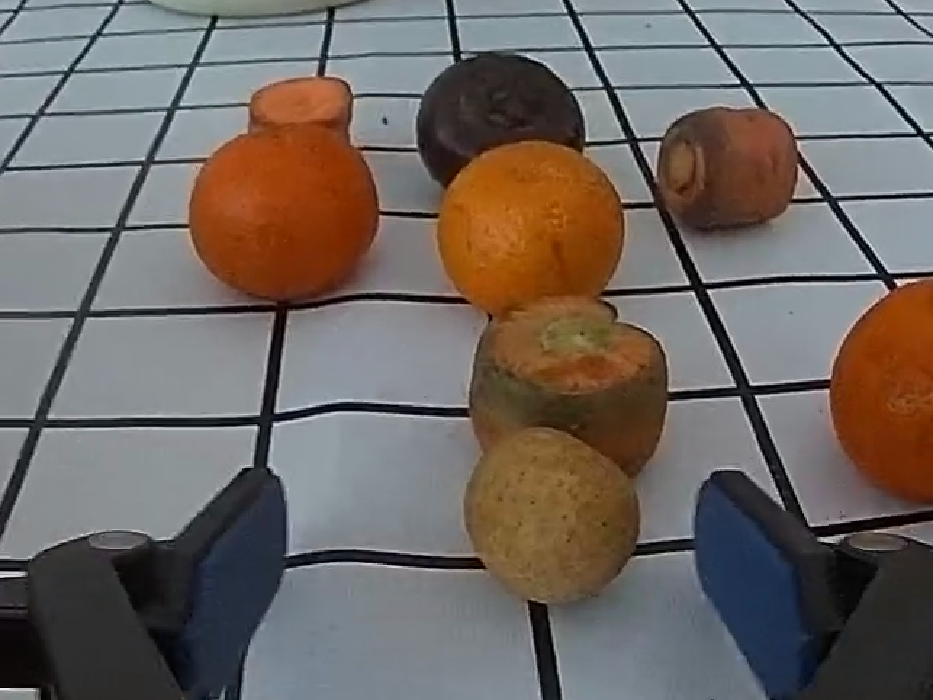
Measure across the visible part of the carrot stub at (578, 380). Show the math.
Physical size ≈ 3.4 cm
Edge pixels: (473, 364), (667, 395)
Size in the image = √((667 - 473)² + (395 - 364)²) = 196 px
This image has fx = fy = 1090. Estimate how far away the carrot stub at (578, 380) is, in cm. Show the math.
Distance = focal length × physical size / size in the image = 1090 × 3.4 / 196 = 18.9 cm
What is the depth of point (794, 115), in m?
0.328
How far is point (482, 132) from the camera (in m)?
0.266
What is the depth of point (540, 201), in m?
0.216
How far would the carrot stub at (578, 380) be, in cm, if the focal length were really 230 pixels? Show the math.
Distance = focal length × physical size / size in the image = 230 × 3.4 / 196 = 4.0 cm
